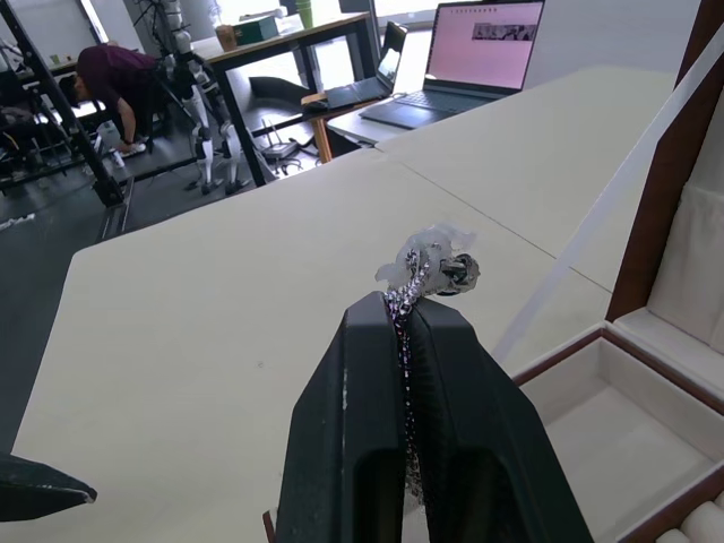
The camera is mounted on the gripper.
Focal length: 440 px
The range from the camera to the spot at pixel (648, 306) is 20 cm.
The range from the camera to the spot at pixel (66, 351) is 36 cm.
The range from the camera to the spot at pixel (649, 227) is 18 cm.
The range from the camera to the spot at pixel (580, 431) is 19 cm.
